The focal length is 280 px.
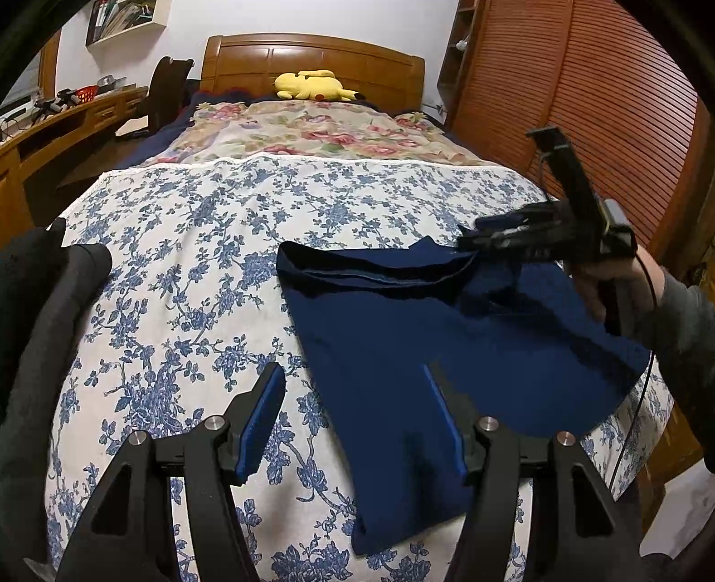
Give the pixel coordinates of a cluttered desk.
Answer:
[64, 117]

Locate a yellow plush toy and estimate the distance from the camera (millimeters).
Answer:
(313,86), 1196 millimeters

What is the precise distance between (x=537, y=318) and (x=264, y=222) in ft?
1.230

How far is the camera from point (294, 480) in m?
0.143

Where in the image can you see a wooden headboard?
(313,58)

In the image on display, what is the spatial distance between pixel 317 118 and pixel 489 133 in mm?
847

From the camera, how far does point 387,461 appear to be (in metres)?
0.150

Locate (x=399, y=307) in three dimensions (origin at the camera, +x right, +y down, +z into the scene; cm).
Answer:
(3.9, 1.5, 26.0)

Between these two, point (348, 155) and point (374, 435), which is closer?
point (374, 435)

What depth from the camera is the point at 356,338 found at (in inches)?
9.07

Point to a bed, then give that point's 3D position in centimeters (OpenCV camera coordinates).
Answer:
(267, 231), at (-11.9, -7.9, 35.4)

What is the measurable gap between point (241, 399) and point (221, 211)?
361 mm

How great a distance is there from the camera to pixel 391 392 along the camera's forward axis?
19.5 centimetres

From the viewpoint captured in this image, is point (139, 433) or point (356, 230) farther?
point (356, 230)

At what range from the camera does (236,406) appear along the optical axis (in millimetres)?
81

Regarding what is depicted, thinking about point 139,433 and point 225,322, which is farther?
point 225,322

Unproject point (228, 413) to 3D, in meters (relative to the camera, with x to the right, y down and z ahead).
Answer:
(-0.042, 0.039, 0.077)

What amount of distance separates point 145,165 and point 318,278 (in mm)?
603

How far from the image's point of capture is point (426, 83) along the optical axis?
1.523 meters

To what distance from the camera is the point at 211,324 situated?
232 millimetres

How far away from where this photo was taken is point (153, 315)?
8.73 inches
